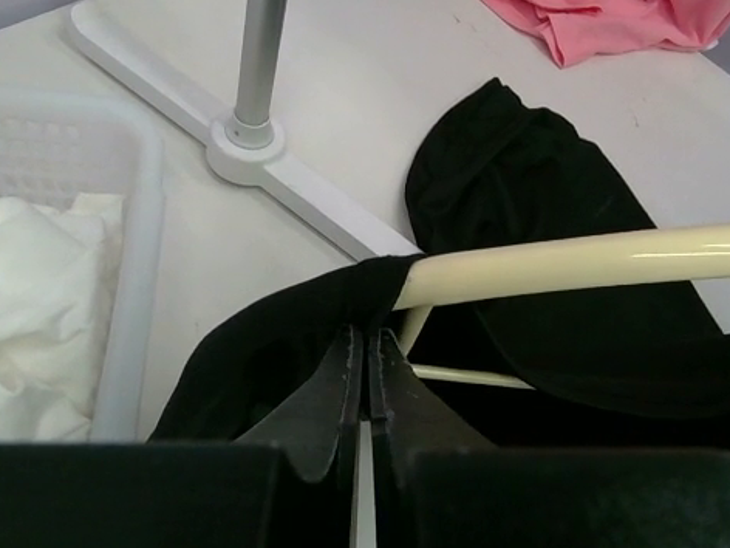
Give me the range from the camera to the point at 387,22.
A: 3221 mm
B: 587 mm
C: 1036 mm
D: 1826 mm
B: 587 mm

Which has more distance from the camera: the point at 416,383 or the black fabric seen at 546,198?
A: the point at 416,383
B: the black fabric seen at 546,198
B: the black fabric seen at 546,198

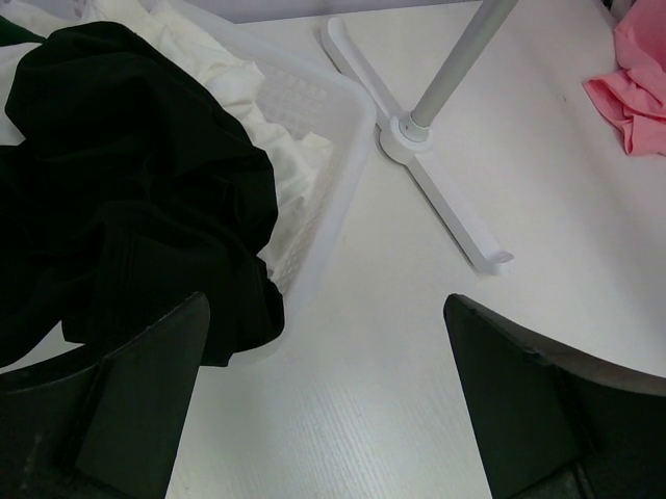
Give me the range from the camera to the translucent basket seen at 343,135.
A: 83 mm
B: 39 mm
C: 174 mm
D: 368 mm
D: 368 mm

Which has more distance from the camera: the table seen at 562,156 or the black garment seen at 126,187?
A: the table
B: the black garment
A: the table

